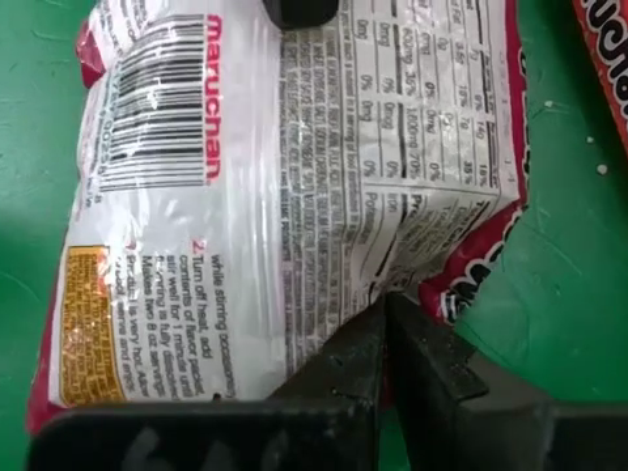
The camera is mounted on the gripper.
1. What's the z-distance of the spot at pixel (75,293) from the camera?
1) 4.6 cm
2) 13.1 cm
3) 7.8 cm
3
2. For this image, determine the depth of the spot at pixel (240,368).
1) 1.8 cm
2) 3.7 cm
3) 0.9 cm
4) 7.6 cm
4
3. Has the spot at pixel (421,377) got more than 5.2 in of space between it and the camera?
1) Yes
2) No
2
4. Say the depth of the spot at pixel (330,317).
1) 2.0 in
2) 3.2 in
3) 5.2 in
2
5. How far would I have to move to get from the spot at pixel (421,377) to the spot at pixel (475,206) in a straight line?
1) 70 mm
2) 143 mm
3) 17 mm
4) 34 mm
4
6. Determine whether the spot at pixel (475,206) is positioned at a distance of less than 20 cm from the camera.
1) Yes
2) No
1
